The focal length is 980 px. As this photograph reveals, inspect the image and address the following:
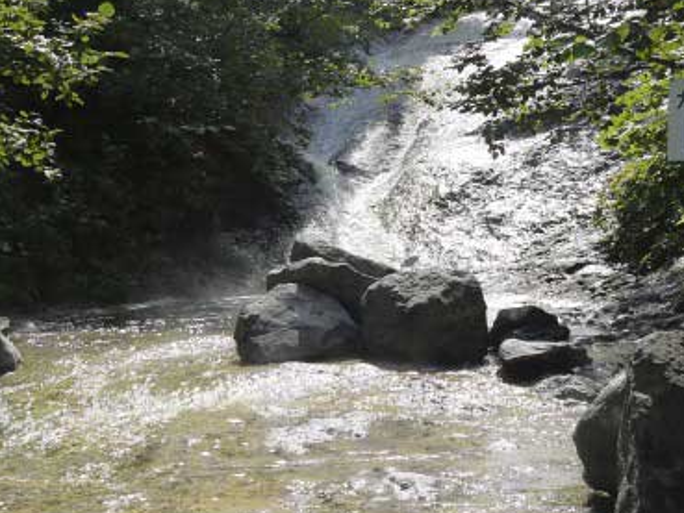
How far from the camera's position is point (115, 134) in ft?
56.4

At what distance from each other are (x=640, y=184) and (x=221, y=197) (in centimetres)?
1052

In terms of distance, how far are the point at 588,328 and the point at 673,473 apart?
703 cm

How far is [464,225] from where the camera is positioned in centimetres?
1808

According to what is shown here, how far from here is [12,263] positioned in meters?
14.3

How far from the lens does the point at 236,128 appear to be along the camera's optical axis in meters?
17.3

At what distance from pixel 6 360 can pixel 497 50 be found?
660 inches

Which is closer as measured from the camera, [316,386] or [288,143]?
[316,386]

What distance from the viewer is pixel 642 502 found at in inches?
175

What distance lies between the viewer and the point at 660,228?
13.8 meters

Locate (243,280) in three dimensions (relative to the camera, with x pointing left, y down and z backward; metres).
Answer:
(1.71, 0.42, -17.08)

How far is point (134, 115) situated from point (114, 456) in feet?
37.0

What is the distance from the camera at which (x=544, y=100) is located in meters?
6.93

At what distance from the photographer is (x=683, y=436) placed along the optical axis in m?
4.48

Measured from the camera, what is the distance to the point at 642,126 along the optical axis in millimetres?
5339

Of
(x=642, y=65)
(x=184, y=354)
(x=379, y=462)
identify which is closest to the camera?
(x=642, y=65)

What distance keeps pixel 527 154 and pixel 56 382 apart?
1252 centimetres

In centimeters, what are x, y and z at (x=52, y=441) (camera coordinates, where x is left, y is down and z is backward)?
(211, 135, -719)

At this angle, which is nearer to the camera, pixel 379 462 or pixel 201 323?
pixel 379 462

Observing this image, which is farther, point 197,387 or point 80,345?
point 80,345

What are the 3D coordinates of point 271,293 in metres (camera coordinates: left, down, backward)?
(0.76, 0.40, -10.64)

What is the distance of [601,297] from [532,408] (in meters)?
5.49

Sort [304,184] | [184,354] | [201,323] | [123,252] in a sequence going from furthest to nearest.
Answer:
1. [304,184]
2. [123,252]
3. [201,323]
4. [184,354]
